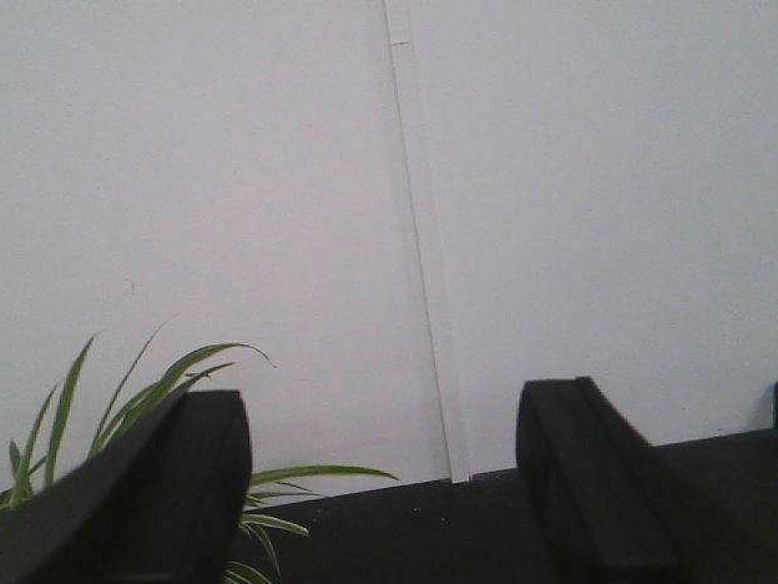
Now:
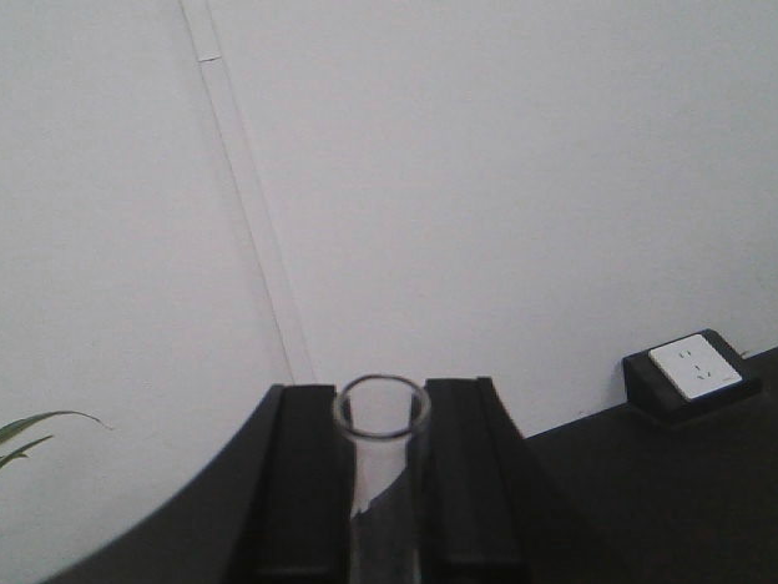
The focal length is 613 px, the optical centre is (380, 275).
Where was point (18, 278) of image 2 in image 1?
[218, 225]
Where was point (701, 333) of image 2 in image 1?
out of view
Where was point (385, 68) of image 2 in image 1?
[569, 62]
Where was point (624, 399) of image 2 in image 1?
[770, 425]
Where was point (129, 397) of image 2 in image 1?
[292, 341]
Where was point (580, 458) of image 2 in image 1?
[715, 474]
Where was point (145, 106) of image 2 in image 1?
[341, 84]
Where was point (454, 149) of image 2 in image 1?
[627, 147]
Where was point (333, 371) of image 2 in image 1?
[474, 347]
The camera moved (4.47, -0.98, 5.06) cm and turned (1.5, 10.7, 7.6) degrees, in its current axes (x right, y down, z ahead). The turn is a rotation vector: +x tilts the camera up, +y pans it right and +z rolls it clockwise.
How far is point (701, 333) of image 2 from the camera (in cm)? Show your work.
In image 1: out of view, so can't triangulate
Estimated depth: about 90.0 cm
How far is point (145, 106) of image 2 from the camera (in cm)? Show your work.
In image 1: (341, 84)
Lens distortion: small
With the camera's turn undone = (341, 84) rotated by (-1.5, -10.7, -7.6) degrees = (199, 110)
Parallax in x = 199 - 145 = 54 px
Pixels from centre = 199 - 380 = -181 px
Depth = (focal length * move right - pixels from centre * move ahead) / parallax = (613 * 4.47 - (-181) * 5.06) / 54 = (2740.11 - (-915.86)) / 54 = 3655.97 / 54 = 67.7 cm
